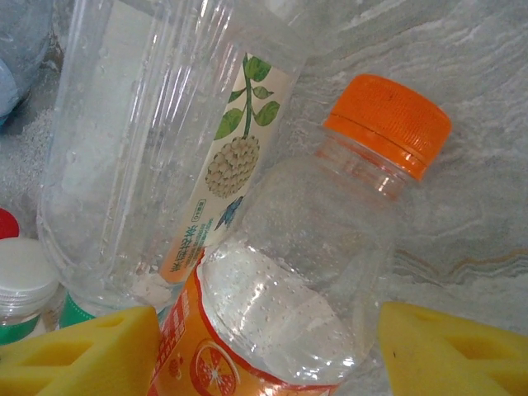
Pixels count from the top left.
**Question:** With a tolerance of 2in, is the gripper pointed at the orange screw cap at (389,122)?
**Answer:** no

**Question:** Work out how far the orange screw cap at (389,122) is from the camera's viewpoint. Round it. Reply in plain English.
**Answer:** Maybe 3in.

